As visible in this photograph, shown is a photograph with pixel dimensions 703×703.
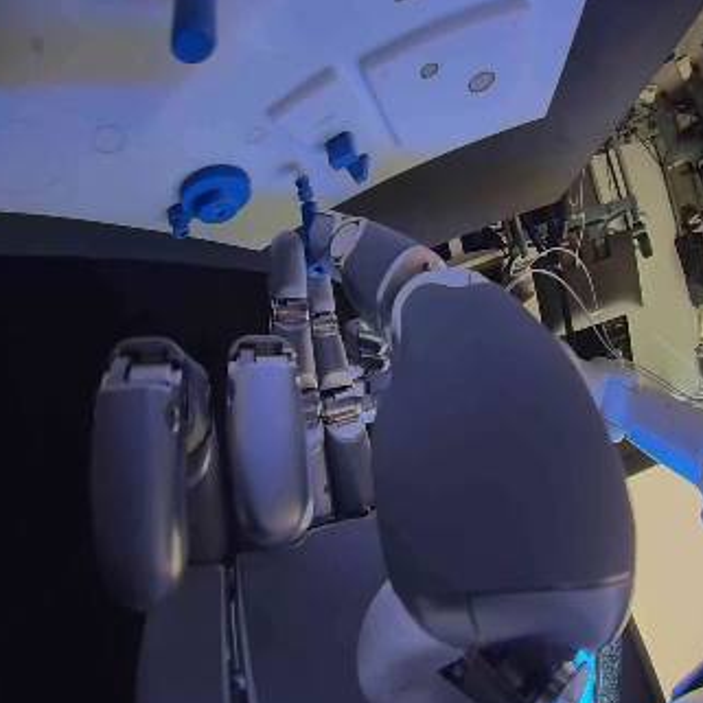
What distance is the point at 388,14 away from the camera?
0.121 meters

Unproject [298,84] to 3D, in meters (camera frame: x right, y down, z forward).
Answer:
(-0.037, -0.135, 0.158)

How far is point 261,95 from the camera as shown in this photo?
6.18 inches

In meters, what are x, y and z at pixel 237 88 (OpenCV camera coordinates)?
(-0.072, -0.125, 0.145)

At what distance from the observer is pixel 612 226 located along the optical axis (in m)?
1.137

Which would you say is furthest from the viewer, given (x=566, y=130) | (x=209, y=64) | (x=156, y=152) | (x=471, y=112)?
(x=566, y=130)

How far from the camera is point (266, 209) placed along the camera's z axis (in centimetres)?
30.0

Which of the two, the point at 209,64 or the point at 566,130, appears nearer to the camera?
the point at 209,64

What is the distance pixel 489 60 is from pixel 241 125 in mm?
179

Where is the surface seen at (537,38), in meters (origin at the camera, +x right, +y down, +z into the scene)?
(0.127, -0.181, 0.136)

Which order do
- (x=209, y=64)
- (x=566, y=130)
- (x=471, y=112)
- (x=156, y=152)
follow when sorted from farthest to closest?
(x=566, y=130) → (x=471, y=112) → (x=156, y=152) → (x=209, y=64)

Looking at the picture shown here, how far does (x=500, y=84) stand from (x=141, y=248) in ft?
1.163

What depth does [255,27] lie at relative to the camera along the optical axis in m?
0.111

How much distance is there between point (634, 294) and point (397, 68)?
1673 millimetres

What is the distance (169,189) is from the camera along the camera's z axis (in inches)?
8.06

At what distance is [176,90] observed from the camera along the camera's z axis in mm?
128

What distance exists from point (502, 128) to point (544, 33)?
121 millimetres

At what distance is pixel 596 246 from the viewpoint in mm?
1154

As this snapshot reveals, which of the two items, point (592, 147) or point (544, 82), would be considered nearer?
point (544, 82)

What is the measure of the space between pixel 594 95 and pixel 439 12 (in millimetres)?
232

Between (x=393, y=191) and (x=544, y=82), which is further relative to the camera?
(x=393, y=191)

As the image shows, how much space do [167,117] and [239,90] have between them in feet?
0.155

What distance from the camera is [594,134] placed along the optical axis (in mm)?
280
